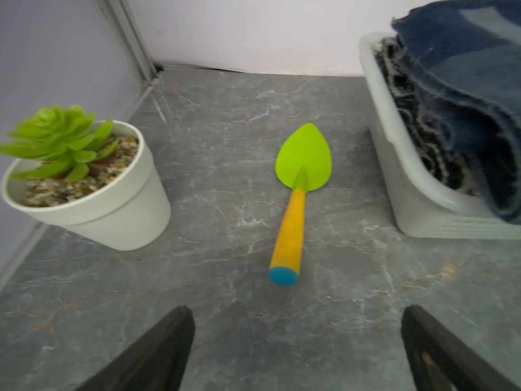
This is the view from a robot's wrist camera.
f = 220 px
Q: Lateral offset, tool tip to the scarf at (520, 102), in meters?
A: 0.108 m to the right.
Q: Is the scarf at (520, 102) higher or lower than the gripper's aim point in the wrist camera, and by what distance, in meters?
A: 0.077 m up.
Q: What is the distance that the fingertips are from the trowel at (298, 203), in meters?
A: Approx. 0.142 m.
